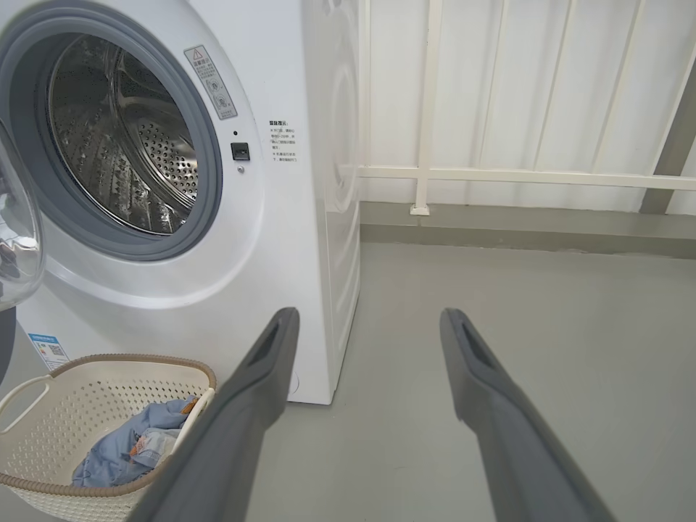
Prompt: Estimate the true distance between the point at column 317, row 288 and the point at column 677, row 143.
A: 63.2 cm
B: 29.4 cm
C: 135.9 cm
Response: C

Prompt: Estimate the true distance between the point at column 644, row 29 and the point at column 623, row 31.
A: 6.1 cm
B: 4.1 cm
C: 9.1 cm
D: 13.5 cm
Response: A

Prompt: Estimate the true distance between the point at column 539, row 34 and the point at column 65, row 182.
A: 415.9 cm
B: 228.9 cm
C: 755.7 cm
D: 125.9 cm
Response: D

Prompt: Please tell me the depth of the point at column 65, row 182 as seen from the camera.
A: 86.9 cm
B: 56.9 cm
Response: B

